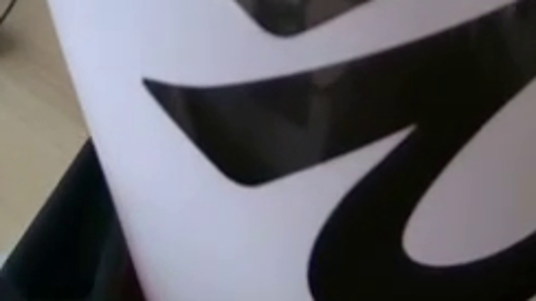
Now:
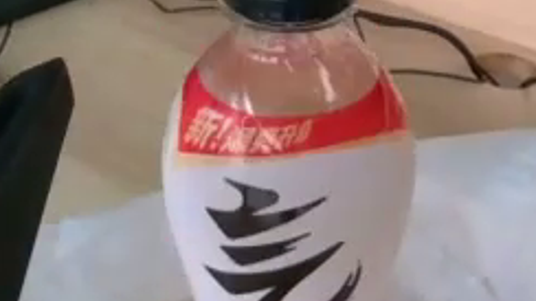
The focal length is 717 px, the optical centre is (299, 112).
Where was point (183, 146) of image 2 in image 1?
moved
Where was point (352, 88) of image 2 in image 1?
moved
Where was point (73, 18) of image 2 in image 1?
out of view
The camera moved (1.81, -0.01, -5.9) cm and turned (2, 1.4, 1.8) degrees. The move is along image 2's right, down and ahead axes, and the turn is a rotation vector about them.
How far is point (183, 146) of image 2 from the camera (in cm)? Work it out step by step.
Match in image 1: it moved, so can't triangulate
Estimated depth ≈ 14.8 cm
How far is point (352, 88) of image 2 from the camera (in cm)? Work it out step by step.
Match in image 1: it moved, so can't triangulate
Estimated depth ≈ 14.4 cm
